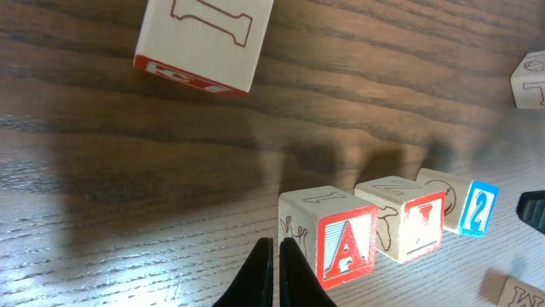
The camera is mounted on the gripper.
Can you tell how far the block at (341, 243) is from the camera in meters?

0.102

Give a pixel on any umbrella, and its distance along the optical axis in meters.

Umbrella not visible.

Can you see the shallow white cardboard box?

No.

